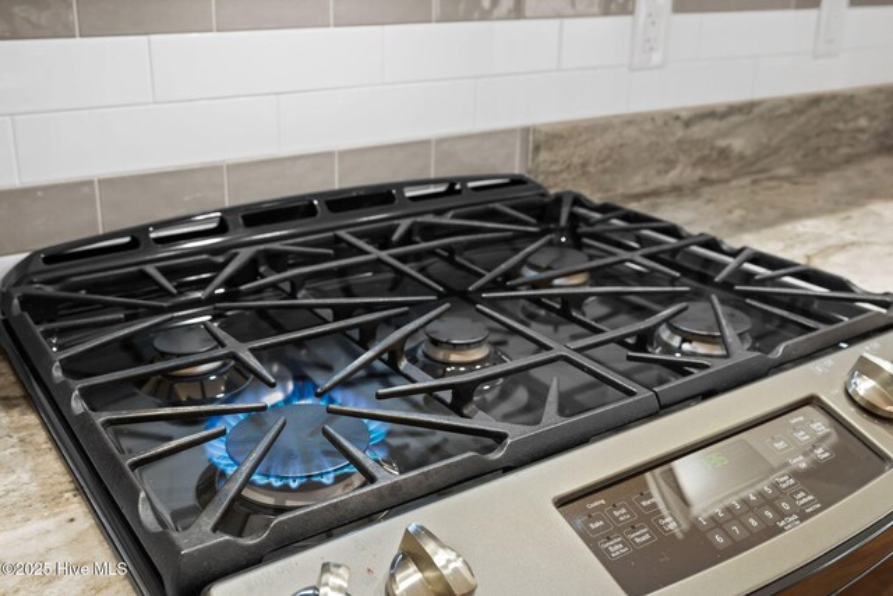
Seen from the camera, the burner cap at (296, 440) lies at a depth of ninety-eight centimetres.
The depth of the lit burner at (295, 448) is ninety-seven centimetres.
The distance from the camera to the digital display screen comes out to ninety-nine centimetres.
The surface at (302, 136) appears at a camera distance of one hundred forty-six centimetres.
